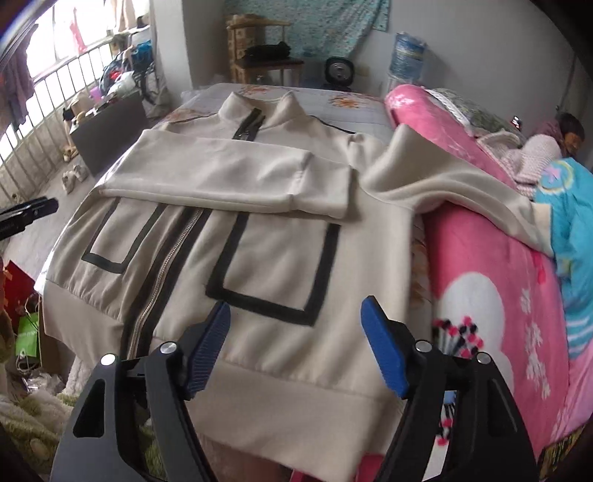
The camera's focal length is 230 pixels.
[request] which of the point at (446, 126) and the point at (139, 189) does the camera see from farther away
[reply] point at (446, 126)
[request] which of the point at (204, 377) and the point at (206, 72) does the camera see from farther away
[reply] point at (206, 72)
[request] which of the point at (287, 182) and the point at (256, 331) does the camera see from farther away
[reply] point at (287, 182)
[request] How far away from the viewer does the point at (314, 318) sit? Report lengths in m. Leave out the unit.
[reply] 0.208
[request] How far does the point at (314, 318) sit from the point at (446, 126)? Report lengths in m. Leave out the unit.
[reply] 0.556
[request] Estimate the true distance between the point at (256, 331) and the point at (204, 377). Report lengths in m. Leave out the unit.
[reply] 0.134
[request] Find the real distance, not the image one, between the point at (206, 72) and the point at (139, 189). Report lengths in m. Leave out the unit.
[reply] 1.806
